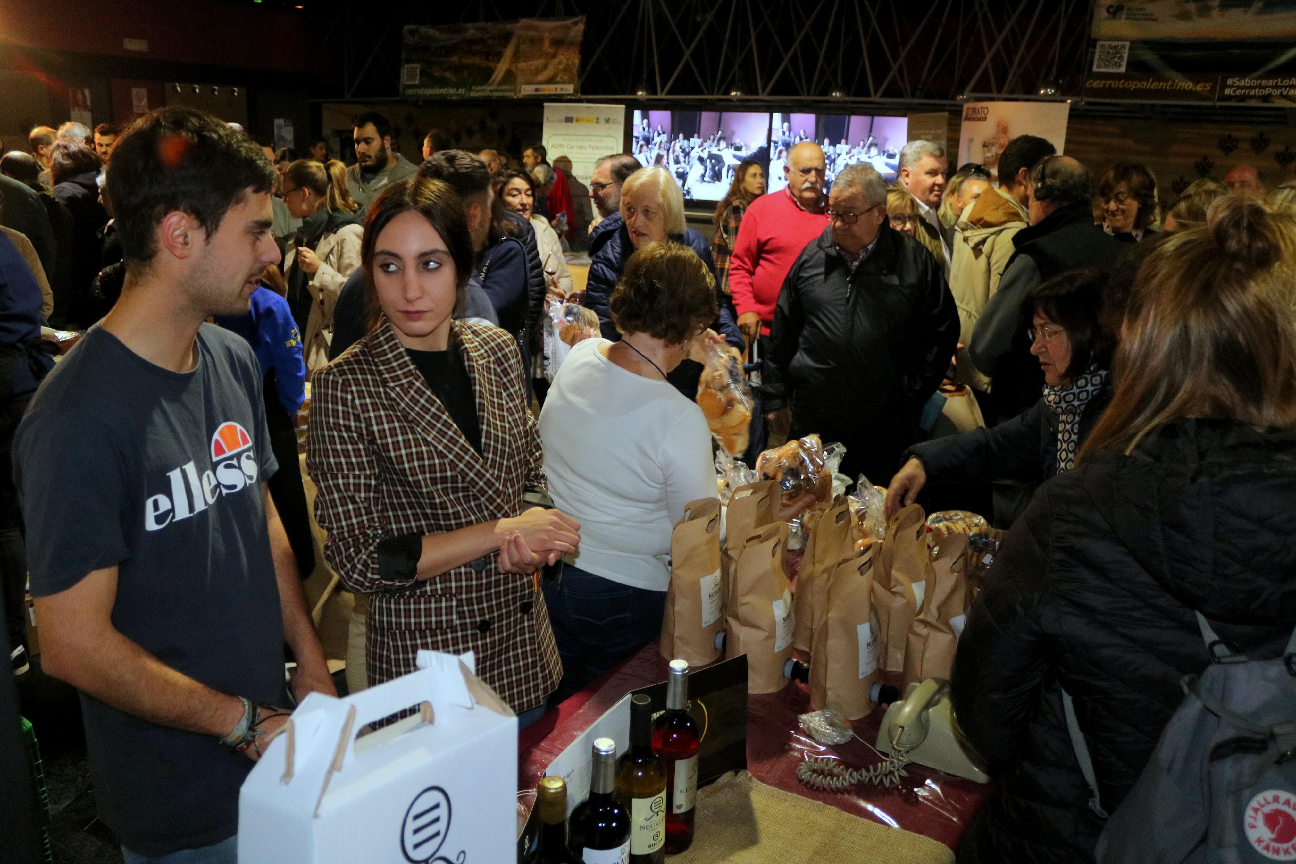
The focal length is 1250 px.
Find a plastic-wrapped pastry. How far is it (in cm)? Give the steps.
Pixel: (725, 397)
Opposite edges: (713, 342), (735, 455)
Size in the image = √((735 − 713)² + (455 − 342)²) = 115 px
Real size ≈ 31.4 cm
Depth = focal length × real size / size in the image = 1250 × 31.4 / 115 = 341.3 cm
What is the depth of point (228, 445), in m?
1.858
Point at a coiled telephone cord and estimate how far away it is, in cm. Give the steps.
Pixel: (852, 776)
Opposite edges: (797, 777), (906, 771)
Size in the image = √((906 − 797)² + (777 − 771)²) = 109 px
Real size ≈ 17.5 cm
Depth = focal length × real size / size in the image = 1250 × 17.5 / 109 = 200.7 cm
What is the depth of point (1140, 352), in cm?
179.2
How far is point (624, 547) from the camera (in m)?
2.457
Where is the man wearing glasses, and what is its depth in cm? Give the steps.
Pixel: (861, 331)
Opposite edges: (850, 475), (868, 167)
Size in the image = √((868 − 850)² + (475 − 167)²) = 309 px
Real size ≈ 91.2 cm
Depth = focal length × real size / size in the image = 1250 × 91.2 / 309 = 368.9 cm
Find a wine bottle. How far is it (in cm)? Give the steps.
Pixel: (678, 759)
Opposite edges: (675, 661), (678, 852)
Size in the image = √((678 − 675)² + (852 − 661)²) = 191 px
Real size ≈ 28.0 cm
Depth = focal length × real size / size in the image = 1250 × 28.0 / 191 = 183.2 cm
